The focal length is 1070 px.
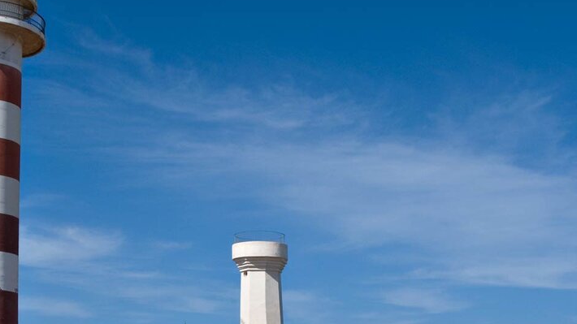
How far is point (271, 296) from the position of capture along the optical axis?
147 feet

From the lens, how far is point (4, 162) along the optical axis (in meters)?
34.8

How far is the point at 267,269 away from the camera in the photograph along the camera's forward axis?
45.0 m

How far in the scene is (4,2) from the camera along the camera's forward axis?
36085 millimetres

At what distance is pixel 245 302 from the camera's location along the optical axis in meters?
45.1

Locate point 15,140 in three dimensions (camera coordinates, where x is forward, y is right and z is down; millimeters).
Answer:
(35479, -9148, -741)

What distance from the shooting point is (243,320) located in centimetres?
4510

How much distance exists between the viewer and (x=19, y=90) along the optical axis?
36.1 meters

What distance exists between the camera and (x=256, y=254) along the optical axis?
44763mm

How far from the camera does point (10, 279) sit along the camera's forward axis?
34227 mm
